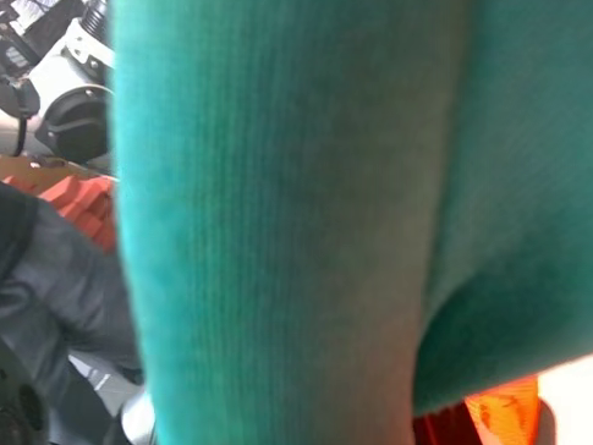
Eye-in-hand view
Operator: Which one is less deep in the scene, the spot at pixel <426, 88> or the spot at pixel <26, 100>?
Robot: spot at pixel <426, 88>
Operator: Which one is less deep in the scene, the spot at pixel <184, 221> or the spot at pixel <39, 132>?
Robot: spot at pixel <184, 221>
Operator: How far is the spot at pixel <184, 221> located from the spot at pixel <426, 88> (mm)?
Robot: 33
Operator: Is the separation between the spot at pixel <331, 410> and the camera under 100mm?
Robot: yes
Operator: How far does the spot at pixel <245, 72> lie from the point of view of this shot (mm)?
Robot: 48
